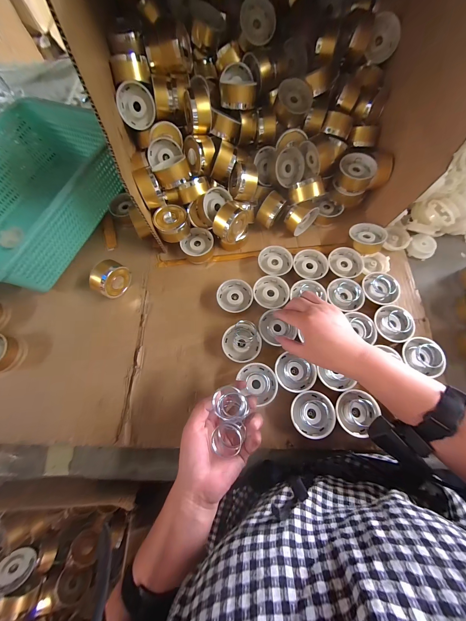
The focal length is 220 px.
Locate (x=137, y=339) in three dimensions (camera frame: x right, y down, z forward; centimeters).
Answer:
(-17.8, 5.3, 41.9)

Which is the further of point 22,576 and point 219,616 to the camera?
point 22,576

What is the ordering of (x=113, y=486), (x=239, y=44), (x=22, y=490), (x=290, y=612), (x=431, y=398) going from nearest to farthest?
1. (x=290, y=612)
2. (x=431, y=398)
3. (x=22, y=490)
4. (x=239, y=44)
5. (x=113, y=486)

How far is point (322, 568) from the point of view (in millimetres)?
173

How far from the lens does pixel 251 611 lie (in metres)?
0.156

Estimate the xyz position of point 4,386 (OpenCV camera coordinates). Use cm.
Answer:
(-41.3, 13.8, 40.5)

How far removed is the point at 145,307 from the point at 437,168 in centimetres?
53.0

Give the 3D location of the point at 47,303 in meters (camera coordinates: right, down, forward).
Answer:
(-0.365, -0.014, 0.443)

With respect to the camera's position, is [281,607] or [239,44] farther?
[239,44]

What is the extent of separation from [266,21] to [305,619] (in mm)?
777

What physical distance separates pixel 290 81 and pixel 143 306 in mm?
492

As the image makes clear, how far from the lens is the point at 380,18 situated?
0.399 metres

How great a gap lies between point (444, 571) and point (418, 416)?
0.144 metres

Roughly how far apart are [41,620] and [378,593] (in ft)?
2.311

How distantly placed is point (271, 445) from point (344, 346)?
19.8cm

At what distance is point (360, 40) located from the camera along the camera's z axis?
0.405 m

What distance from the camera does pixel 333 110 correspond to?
1.404 feet

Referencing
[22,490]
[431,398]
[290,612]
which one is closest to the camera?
[290,612]

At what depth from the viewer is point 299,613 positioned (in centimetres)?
15.3

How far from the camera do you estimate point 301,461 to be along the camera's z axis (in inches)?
13.43

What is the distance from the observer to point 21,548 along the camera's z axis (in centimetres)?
46.2

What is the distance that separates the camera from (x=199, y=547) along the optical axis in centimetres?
25.4

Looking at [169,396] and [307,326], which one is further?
[169,396]
